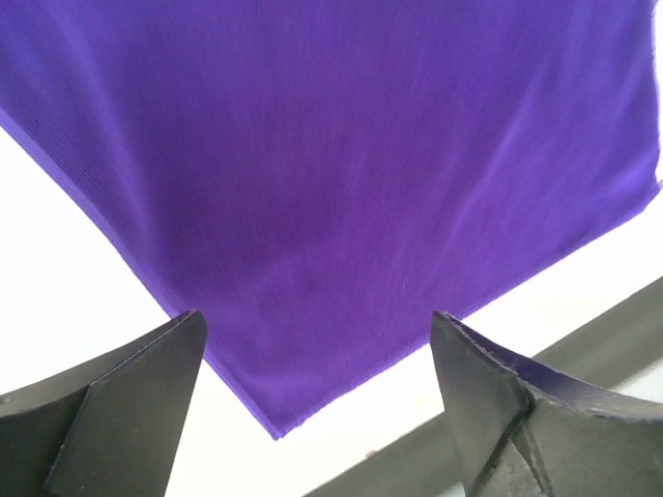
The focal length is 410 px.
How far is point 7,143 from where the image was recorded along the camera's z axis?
0.153m

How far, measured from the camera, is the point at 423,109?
0.650ft

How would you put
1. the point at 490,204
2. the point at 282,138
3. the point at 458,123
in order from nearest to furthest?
1. the point at 282,138
2. the point at 458,123
3. the point at 490,204

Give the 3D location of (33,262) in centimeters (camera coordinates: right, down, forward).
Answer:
(-13.3, 0.5, 17.4)

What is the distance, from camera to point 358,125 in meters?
0.191

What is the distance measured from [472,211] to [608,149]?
0.100m

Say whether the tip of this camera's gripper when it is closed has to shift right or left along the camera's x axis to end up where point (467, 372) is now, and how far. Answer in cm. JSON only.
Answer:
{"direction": "right", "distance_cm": 4.3}

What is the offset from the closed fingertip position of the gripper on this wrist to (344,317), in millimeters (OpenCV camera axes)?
(12, 14, 91)

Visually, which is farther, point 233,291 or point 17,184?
point 233,291

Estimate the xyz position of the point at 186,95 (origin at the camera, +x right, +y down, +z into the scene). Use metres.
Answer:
(-0.061, -0.063, 0.162)

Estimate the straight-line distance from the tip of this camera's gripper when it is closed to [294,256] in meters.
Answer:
0.068

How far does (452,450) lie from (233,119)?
30.9 centimetres

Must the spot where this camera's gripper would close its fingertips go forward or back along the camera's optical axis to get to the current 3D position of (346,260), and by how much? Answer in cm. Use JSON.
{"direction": "forward", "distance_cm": 7.4}

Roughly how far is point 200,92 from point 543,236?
22.5cm

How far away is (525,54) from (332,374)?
21.1 cm

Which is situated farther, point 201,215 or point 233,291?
point 233,291

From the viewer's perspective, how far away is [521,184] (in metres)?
0.241

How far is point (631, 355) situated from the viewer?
0.365 meters

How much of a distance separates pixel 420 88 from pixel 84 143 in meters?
0.149

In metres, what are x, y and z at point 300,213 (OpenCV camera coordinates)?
(-0.019, -0.019, 0.201)

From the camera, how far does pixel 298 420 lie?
26.7 centimetres

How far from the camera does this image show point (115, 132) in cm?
16.0

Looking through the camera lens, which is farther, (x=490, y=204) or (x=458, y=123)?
(x=490, y=204)

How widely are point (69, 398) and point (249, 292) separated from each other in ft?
0.454

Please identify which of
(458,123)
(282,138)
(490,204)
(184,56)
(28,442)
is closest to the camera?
(28,442)

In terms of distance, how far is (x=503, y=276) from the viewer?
270 millimetres

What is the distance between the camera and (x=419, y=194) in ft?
0.718
